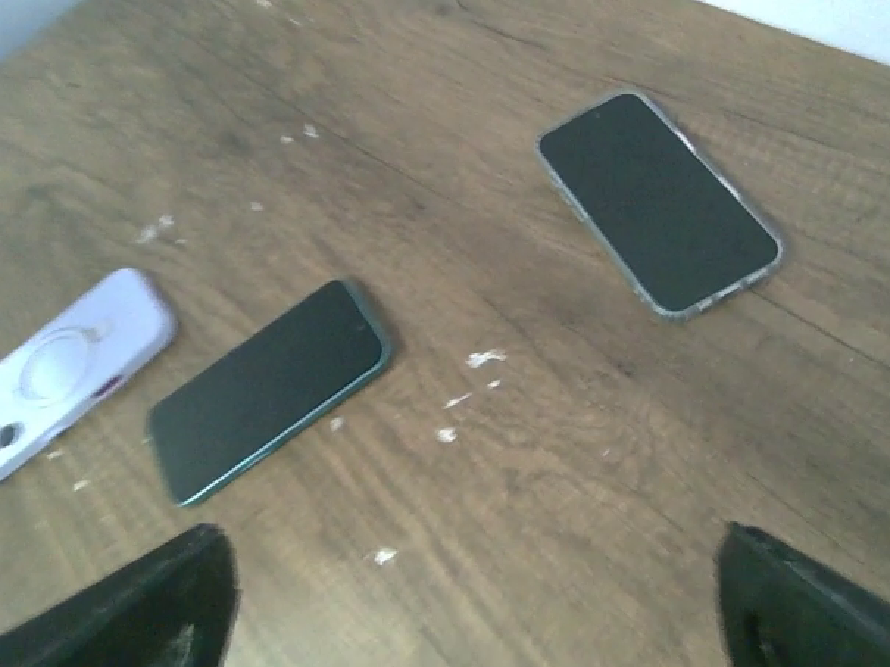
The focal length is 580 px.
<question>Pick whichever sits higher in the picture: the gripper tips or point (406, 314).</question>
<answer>point (406, 314)</answer>
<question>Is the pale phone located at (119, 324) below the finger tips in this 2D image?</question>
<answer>nope</answer>
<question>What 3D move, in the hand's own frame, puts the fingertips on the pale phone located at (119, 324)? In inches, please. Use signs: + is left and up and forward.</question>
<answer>(+9.1, -2.7, +10.5)</answer>
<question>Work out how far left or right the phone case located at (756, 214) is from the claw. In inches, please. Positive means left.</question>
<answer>-5.8</answer>
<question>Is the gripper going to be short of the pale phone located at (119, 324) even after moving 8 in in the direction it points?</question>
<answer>yep</answer>
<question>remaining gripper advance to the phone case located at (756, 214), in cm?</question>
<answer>23.1</answer>
